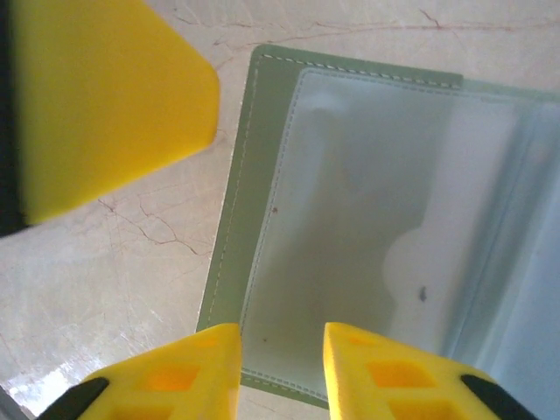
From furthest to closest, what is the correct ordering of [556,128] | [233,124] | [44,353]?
[44,353], [233,124], [556,128]

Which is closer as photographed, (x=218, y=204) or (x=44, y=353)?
(x=218, y=204)

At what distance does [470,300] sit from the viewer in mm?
94

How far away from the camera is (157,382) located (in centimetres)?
7.2

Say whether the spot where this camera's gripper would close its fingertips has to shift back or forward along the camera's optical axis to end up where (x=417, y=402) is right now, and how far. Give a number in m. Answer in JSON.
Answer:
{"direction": "back", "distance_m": 0.036}

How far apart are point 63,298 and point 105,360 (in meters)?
0.042

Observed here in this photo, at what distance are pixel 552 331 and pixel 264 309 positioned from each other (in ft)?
0.261

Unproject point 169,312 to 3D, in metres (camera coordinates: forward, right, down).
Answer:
(0.152, -0.047, 0.045)

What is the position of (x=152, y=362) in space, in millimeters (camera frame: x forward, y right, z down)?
(70, -25, 31)

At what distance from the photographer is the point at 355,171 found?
9.7cm

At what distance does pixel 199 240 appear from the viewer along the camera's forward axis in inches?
5.55

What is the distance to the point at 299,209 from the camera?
10.2 centimetres

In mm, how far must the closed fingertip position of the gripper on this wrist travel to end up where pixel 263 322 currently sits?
16

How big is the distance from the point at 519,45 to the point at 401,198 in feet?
0.164

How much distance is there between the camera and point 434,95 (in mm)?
91

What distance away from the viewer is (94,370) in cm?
17.9

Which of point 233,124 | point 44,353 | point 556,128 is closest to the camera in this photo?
point 556,128

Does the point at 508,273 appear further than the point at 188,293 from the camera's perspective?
No

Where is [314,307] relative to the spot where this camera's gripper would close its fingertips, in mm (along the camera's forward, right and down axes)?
(11, 10, -6)

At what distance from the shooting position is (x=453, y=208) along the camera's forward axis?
3.62 inches

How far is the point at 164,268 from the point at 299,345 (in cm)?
7.4

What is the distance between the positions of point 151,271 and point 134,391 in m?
0.099

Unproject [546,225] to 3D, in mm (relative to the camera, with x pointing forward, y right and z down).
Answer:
(90, 71, 4)

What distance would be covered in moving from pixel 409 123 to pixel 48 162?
0.083 meters

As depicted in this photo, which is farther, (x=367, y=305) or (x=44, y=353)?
(x=44, y=353)

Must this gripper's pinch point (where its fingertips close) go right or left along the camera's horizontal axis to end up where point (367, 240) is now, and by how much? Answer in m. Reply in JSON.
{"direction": "right", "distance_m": 0.025}

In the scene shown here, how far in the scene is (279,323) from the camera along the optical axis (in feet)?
0.349
